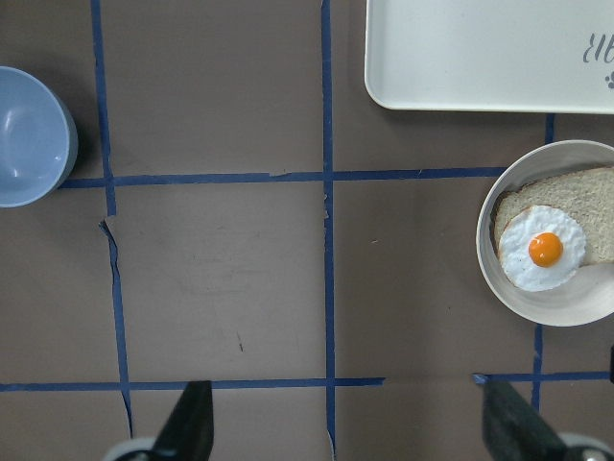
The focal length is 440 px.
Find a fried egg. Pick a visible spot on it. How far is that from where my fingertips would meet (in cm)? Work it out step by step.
Where the fingertips would meet: pixel (344, 392), depth: about 16.0 cm
Fried egg: pixel (542, 242), depth: about 46.3 cm
Ahead = object depth - fingertip depth = 46.3 - 16.0 = 30.3 cm
Right of the fingertips: about 23.0 cm
Down from the fingertips: about -4.7 cm
Straight-line distance = sqrt(ahead^2 + right^2 + down^2) = sqrt(30.3^2 + 23.0^2 + (-4.7)^2) = 38.3 cm
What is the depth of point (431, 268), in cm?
50.0
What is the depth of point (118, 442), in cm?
52.9
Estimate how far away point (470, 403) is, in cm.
52.1
